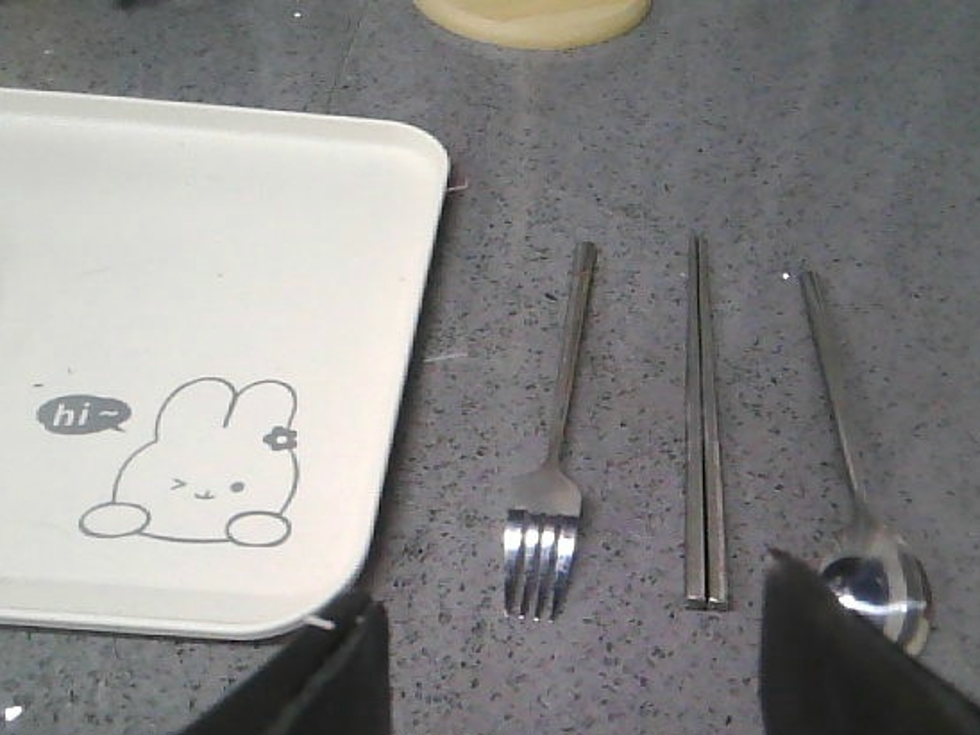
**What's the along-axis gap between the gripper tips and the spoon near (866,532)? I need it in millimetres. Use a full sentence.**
The axial distance from the jaws to the spoon near (866,532) is 177 millimetres.

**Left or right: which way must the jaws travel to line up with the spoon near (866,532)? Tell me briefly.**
The spoon near (866,532) lies to the gripper's right.

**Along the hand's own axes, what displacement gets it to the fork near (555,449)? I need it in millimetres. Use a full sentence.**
Shift 7 millimetres to the left, 55 millimetres down and 195 millimetres forward.

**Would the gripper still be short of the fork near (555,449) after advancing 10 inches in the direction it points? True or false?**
false

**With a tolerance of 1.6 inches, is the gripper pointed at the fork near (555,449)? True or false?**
false

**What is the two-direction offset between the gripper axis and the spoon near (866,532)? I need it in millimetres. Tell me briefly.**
It's 102 millimetres to the right and 78 millimetres down.

